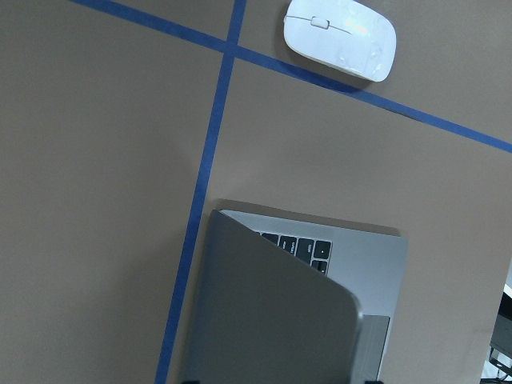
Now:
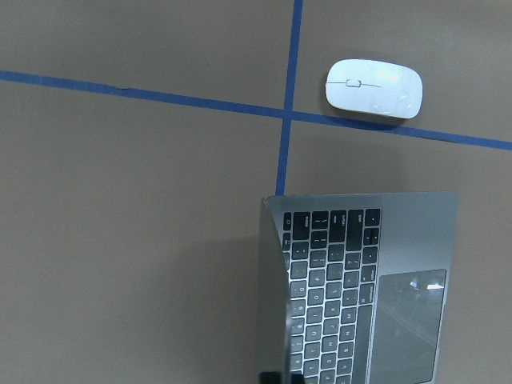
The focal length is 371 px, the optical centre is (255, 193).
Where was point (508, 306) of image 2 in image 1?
[441, 307]
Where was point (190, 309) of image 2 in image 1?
[67, 299]
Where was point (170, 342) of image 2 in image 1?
[32, 342]
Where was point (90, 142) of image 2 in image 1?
out of view
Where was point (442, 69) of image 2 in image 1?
[418, 29]
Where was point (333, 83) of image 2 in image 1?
[294, 18]
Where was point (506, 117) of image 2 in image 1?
[473, 100]
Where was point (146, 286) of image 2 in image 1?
[0, 264]
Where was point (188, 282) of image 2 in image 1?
[66, 263]
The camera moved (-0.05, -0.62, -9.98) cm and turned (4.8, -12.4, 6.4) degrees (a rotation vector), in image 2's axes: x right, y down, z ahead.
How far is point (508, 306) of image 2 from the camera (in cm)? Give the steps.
In image 1: (441, 307)
Lens distortion: small
With the camera's turn undone = (441, 307) rotated by (-4.8, 12.4, -6.4) degrees = (581, 332)
Shift in x = 581 - 508 = 73 px
Pixels from centre = 581 - 255 = 326 px
Depth = (focal length * move right - pixels from centre * move ahead) / shift = (371 * (-0.05) - 326 * (-9.98)) / 73 = (-18.55 - (-3253.48)) / 73 = 3234.93 / 73 = 44.3 cm
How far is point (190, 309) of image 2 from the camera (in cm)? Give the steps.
In image 1: (67, 299)
Lens distortion: small
With the camera's turn undone = (67, 299) rotated by (-4.8, 12.4, -6.4) degrees = (169, 339)
Shift in y = 339 - 309 = 30 px
Pixels from centre = 339 - 193 = 146 px
Depth = (focal length * move down - pixels from centre * move ahead) / shift = (371 * (-0.62) - 146 * (-9.98)) / 30 = (-230.02 - (-1457.08)) / 30 = 1227.06 / 30 = 40.9 cm
